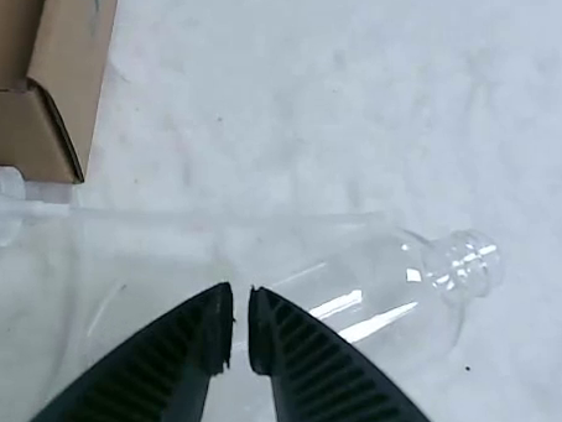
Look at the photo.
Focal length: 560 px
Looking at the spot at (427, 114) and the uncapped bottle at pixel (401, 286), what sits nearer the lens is the uncapped bottle at pixel (401, 286).
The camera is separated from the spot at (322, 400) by 9.6 centimetres.
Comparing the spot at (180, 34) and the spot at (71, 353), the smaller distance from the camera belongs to the spot at (71, 353).
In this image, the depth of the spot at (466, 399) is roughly 21.2 centimetres.
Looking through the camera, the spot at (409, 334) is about 21.9 centimetres away.
